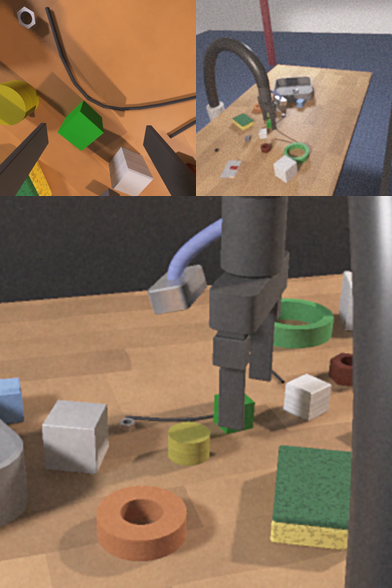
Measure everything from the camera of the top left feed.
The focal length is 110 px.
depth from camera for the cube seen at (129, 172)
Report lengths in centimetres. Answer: That's 10.5 cm.
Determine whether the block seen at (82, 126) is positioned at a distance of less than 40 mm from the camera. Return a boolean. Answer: False
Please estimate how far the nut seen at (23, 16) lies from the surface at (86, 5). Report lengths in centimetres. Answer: Just about 5.2 cm.
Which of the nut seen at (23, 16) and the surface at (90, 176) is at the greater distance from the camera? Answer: The surface at (90, 176), it's more distant.
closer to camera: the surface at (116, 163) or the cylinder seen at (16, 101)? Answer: That's the cylinder seen at (16, 101).
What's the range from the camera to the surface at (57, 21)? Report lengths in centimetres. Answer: Roughly 9.2 cm from the viewpoint.
